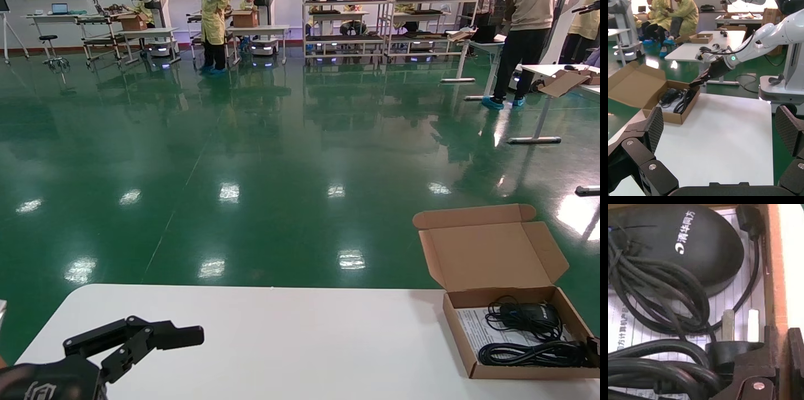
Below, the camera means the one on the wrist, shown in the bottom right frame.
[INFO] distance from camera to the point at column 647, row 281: 20.8 cm
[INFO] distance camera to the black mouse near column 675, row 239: 21.5 cm
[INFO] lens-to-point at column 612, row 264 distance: 21.3 cm
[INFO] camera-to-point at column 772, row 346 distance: 13.8 cm
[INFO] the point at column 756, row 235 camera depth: 23.4 cm
